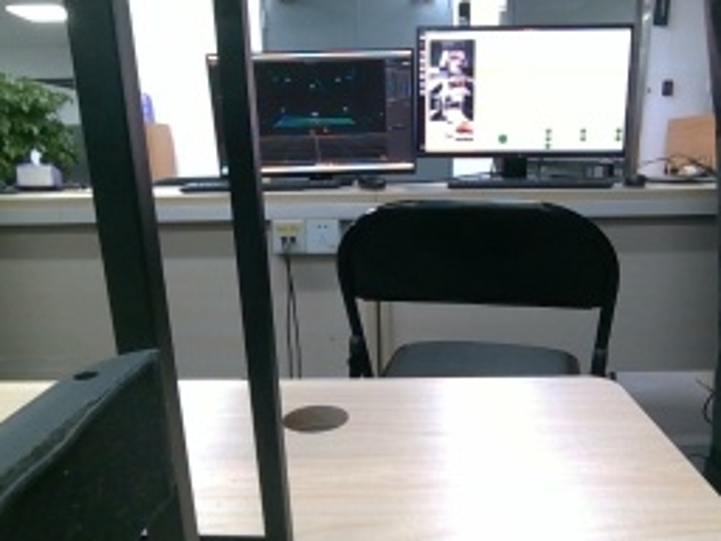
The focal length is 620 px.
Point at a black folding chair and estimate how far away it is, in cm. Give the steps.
Location: (477, 285)
Endpoints: (342, 288), (618, 288)
Size in pixels = 618 - 342 = 276 px
True size ≈ 42.7 cm
Distance from the camera = focal length * true size / size in pixels = 620 * 42.7 / 276 = 95.9 cm
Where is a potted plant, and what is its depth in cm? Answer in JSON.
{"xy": [23, 116], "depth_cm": 356.3}
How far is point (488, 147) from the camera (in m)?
1.751
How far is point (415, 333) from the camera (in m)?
1.555
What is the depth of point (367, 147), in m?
1.836
